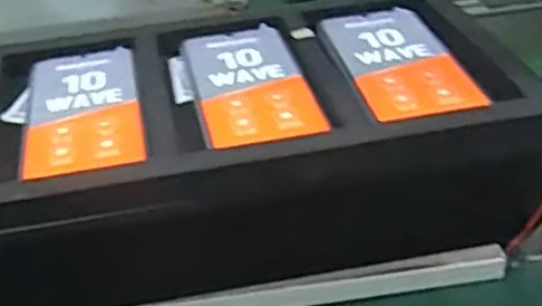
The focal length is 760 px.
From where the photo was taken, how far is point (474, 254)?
0.544 meters

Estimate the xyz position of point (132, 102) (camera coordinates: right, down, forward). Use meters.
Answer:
(-0.096, -0.035, 0.520)

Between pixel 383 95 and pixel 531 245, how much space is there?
168 mm

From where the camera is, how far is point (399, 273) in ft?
1.771

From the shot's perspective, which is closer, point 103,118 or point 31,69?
point 103,118

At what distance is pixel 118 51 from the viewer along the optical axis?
0.580 m

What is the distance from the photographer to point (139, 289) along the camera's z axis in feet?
1.712

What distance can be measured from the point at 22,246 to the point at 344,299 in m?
0.223

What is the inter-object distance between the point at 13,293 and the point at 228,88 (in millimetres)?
201

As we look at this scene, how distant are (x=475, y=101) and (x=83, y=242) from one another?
26.7 cm

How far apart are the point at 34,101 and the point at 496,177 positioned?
0.320 meters

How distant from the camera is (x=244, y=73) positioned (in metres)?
0.544

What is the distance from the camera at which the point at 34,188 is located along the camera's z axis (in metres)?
0.426

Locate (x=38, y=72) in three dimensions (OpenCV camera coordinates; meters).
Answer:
(-0.174, -0.060, 0.562)

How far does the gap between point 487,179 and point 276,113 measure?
0.480ft

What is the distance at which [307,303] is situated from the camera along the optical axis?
53.4cm

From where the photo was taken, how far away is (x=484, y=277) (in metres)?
0.545

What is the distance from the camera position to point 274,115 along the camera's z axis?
0.489m

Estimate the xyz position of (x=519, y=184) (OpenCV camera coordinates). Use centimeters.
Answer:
(16.8, 2.2, 52.0)
